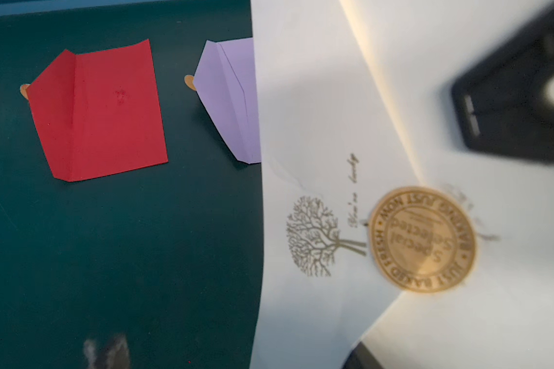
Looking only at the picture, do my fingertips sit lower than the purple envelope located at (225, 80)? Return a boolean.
true

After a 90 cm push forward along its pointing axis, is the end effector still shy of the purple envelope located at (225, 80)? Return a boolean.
false

